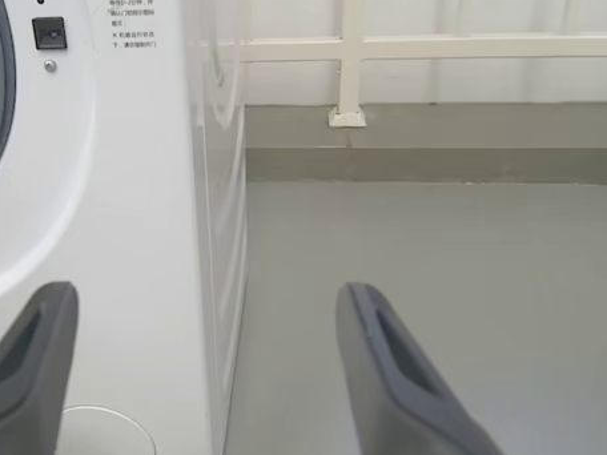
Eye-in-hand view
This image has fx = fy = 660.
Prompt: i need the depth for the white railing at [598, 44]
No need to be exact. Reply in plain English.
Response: In camera coordinates, the white railing at [598, 44] has a depth of 117 cm.

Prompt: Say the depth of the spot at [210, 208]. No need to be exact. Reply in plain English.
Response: The depth at the spot at [210, 208] is 52 cm.

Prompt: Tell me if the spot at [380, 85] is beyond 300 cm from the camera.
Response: Nope.

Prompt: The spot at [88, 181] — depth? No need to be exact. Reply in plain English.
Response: Along the camera's viewing axis, the spot at [88, 181] is 44 cm out.

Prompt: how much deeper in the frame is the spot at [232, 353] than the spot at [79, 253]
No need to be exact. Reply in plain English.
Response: Seen from the camera, the spot at [232, 353] lies further off than the spot at [79, 253] by about 25 cm.

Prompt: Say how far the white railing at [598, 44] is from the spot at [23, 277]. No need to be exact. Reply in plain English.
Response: From the white railing at [598, 44] to the spot at [23, 277] it is 104 cm.

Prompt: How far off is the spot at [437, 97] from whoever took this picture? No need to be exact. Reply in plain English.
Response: Relative to the camera, the spot at [437, 97] sits at a depth of 133 cm.

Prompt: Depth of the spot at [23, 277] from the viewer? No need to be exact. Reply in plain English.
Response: The spot at [23, 277] lies at roughly 48 cm from the camera.

